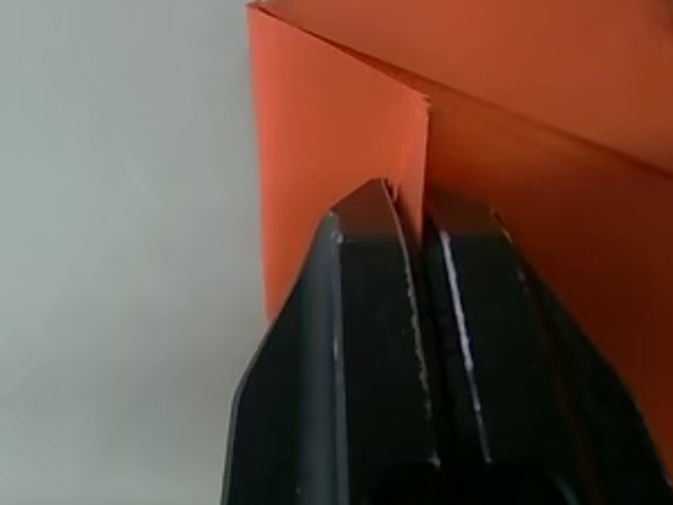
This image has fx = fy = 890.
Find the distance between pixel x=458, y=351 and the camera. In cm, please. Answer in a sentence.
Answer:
From the lens, pixel x=458, y=351 is about 6.8 cm away.
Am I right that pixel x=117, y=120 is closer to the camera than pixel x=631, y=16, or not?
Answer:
no
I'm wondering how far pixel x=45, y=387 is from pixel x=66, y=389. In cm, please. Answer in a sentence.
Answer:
The segment joining pixel x=66, y=389 and pixel x=45, y=387 has a length of 0.5 cm.
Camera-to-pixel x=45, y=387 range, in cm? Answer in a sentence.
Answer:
Measured from the camera, pixel x=45, y=387 is 13.0 cm away.
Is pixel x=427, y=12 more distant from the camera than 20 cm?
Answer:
no
